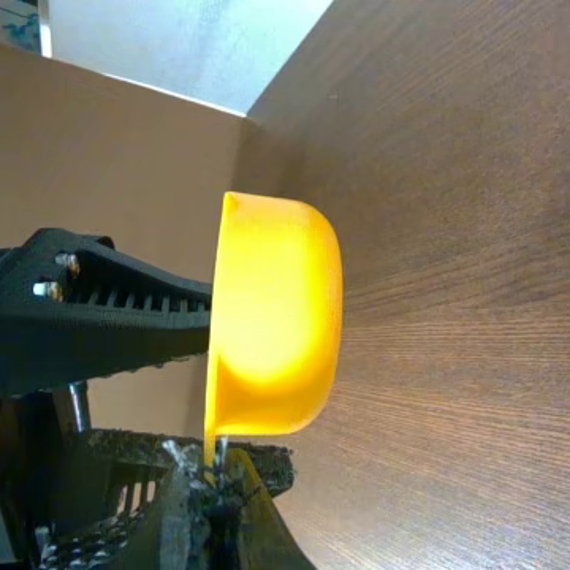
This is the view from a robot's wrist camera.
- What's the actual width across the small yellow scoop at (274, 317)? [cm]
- 2.4 centimeters
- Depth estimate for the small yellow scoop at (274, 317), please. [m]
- 0.091 meters
